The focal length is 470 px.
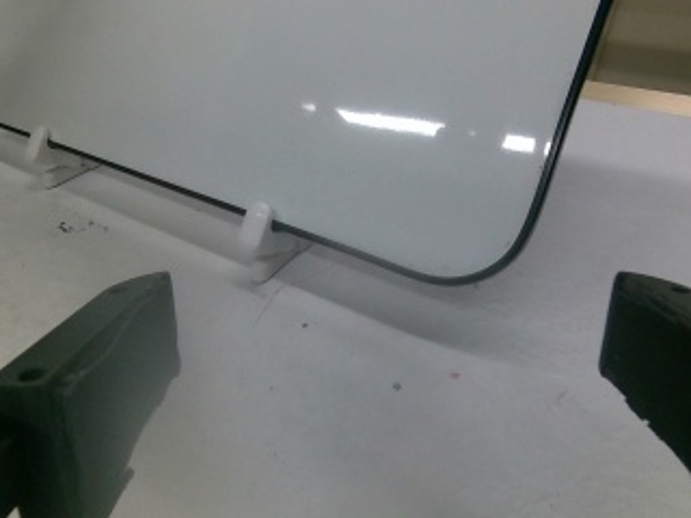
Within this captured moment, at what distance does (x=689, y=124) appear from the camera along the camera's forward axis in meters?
0.31

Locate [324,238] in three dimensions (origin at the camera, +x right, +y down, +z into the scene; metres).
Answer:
(-0.008, -0.008, 0.191)

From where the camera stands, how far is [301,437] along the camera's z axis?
6.19 inches

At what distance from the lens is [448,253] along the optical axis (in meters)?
0.17

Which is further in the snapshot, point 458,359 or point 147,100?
point 147,100

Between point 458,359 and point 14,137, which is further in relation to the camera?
point 14,137

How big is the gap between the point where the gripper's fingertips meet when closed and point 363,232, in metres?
0.07

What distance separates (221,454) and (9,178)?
254mm

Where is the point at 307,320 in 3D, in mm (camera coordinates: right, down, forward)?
(-16, 26, 196)

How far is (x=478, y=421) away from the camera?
0.16 metres

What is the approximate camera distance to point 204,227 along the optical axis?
24.8 centimetres

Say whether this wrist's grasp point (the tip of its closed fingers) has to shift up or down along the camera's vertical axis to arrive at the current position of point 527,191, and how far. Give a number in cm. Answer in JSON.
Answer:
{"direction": "up", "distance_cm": 3.0}

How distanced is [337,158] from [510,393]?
11.0 cm

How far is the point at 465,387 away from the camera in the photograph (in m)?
0.17

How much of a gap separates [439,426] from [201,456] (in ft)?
0.26

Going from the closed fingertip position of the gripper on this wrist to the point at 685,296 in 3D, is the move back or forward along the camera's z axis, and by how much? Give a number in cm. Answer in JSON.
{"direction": "back", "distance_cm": 3.2}

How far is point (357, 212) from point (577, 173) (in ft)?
0.53

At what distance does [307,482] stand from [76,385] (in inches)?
4.07

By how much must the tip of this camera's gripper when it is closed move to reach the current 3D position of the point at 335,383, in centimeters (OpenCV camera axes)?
(-1.3, 3.9, 6.0)

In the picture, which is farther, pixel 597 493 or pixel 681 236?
pixel 681 236

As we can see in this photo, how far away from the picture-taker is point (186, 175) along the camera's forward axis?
0.733 ft

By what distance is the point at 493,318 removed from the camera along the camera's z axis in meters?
0.19

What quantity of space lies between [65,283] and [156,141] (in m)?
0.08

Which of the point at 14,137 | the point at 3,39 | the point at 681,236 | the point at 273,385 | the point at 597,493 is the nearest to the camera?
the point at 597,493

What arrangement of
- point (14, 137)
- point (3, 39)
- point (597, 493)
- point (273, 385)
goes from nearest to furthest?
1. point (597, 493)
2. point (273, 385)
3. point (3, 39)
4. point (14, 137)

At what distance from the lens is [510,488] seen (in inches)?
5.57

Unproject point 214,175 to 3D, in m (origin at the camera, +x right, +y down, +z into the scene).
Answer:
(-0.060, -0.038, 0.216)
